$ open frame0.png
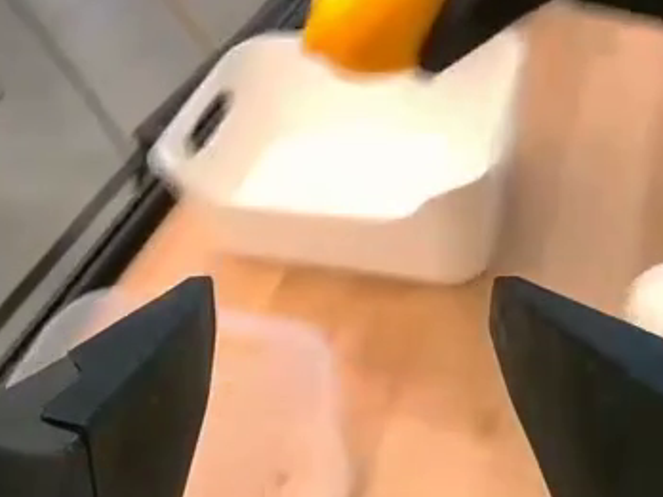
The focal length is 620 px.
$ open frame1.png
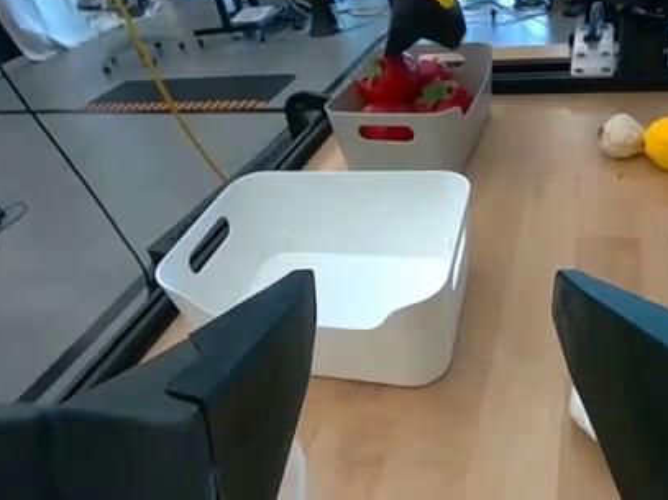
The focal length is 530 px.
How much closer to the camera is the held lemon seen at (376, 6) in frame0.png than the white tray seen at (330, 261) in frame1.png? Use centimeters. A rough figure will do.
19 cm.
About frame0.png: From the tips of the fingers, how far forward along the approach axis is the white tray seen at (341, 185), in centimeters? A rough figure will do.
30 cm.
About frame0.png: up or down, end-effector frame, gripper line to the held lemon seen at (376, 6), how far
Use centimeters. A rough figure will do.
Up 5 cm.
